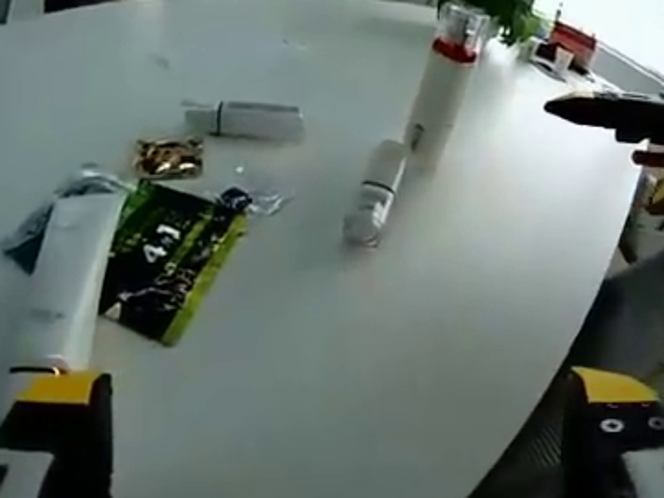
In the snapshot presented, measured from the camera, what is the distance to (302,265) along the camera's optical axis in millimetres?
267

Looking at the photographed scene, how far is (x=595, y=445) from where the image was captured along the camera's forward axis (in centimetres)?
6.3

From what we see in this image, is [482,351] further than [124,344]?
Yes

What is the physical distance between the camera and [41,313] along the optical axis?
163mm

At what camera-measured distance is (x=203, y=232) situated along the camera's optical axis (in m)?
0.265

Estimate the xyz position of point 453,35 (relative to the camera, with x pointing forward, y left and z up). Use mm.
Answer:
(300, -111, 190)

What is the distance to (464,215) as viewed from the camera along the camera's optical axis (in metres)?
0.345

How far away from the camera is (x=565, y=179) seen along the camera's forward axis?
0.455m

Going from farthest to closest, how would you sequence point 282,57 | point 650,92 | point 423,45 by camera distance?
point 650,92
point 423,45
point 282,57

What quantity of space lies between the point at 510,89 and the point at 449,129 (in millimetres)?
503

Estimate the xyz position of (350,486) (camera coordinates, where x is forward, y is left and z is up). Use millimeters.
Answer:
(168, -9, -119)

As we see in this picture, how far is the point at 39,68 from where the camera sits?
420mm

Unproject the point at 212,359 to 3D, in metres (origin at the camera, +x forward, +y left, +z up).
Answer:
(0.203, 0.066, -0.062)

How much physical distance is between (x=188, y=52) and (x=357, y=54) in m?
0.311

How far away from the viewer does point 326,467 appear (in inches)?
6.81

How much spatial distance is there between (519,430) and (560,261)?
18.5 cm

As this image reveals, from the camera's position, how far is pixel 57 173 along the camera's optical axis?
0.908ft

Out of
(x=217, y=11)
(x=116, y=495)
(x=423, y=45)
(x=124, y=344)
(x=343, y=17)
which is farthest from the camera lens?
(x=343, y=17)

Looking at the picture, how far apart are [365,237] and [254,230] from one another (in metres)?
0.081

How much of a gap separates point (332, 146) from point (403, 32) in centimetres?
72.6

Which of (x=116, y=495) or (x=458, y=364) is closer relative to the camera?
(x=116, y=495)

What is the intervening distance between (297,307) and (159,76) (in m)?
0.396

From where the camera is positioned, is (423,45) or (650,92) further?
(650,92)
